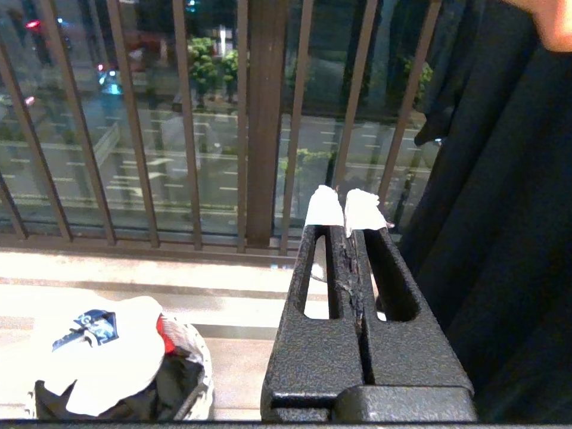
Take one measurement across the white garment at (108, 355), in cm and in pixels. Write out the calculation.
True span ≈ 24.8 cm
Endpoints: (41, 358), (164, 353)
Span in the image = √((164 − 41)² + (358 − 353)²) = 123 px
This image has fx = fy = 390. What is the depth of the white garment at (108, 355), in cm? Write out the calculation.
Distance = focal length × true span / span in the image = 390 × 24.8 / 123 = 78.6 cm
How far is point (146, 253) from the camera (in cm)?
115.6
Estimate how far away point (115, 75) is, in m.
0.88
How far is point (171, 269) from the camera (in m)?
1.17
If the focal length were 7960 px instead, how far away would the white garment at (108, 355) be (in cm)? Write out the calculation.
Distance = focal length × true span / span in the image = 7960 × 24.8 / 123 = 1604.9 cm
